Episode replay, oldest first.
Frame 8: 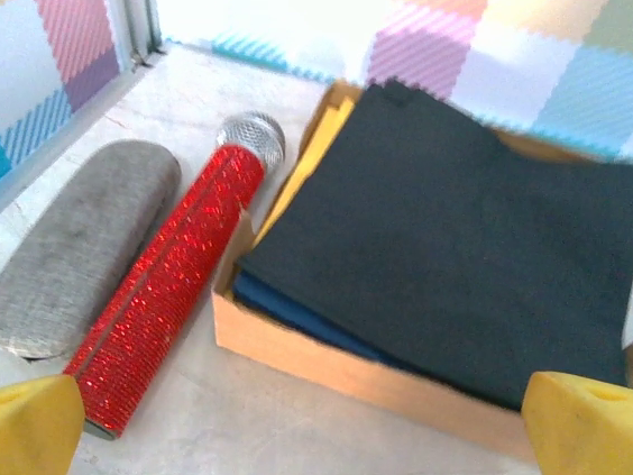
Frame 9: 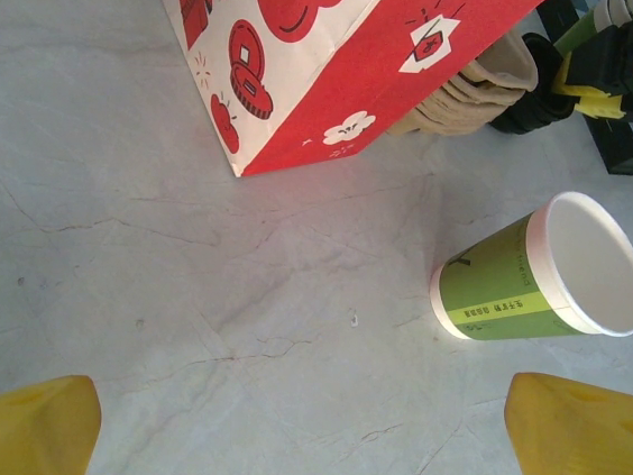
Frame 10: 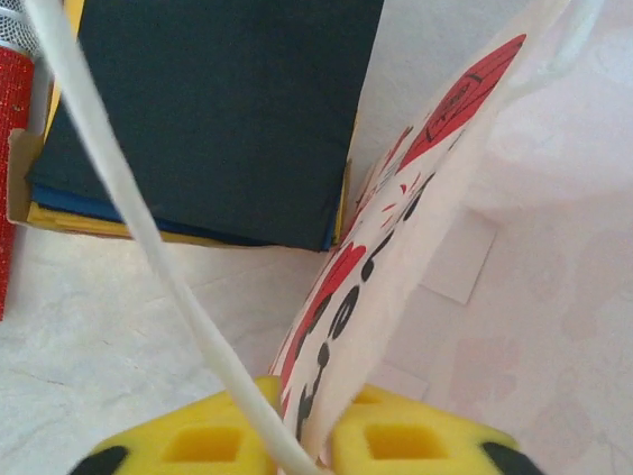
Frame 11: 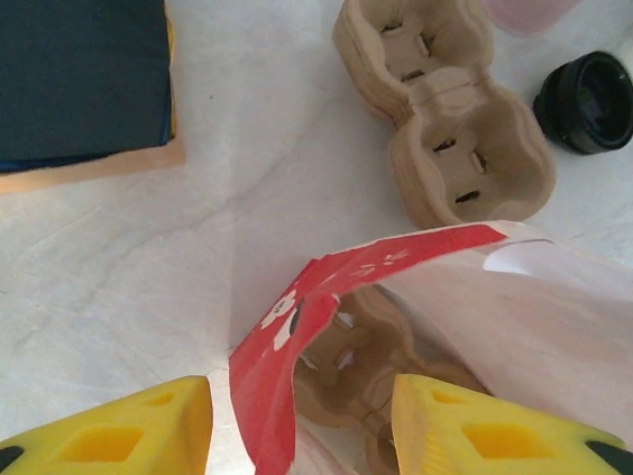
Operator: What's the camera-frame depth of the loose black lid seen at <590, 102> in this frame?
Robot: about 42.2 cm
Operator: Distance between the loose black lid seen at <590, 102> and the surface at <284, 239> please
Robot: about 31.8 cm
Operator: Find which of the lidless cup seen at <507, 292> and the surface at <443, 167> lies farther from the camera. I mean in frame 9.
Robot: the surface at <443, 167>
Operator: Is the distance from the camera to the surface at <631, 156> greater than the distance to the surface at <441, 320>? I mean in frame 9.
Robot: yes
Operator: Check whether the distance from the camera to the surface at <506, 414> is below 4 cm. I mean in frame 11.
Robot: no
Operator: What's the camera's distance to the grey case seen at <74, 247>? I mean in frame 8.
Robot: about 23.9 cm
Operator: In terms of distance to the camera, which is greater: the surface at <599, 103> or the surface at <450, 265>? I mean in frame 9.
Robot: the surface at <599, 103>
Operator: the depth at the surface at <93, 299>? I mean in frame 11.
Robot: about 34.0 cm
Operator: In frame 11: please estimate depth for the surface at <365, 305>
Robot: about 36.1 cm
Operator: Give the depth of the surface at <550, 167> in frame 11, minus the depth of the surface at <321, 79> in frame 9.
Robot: 12.1 cm
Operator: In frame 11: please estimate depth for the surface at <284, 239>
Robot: about 37.5 cm
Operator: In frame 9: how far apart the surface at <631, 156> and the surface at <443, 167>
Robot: about 28.7 cm
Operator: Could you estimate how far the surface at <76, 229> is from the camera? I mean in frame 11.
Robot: about 34.4 cm
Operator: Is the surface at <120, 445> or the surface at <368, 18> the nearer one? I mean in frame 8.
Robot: the surface at <120, 445>
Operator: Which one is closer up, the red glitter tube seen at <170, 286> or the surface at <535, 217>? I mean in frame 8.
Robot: the red glitter tube seen at <170, 286>
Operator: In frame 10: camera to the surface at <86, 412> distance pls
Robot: about 30.5 cm
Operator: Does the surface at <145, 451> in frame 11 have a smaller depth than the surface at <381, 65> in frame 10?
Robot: yes
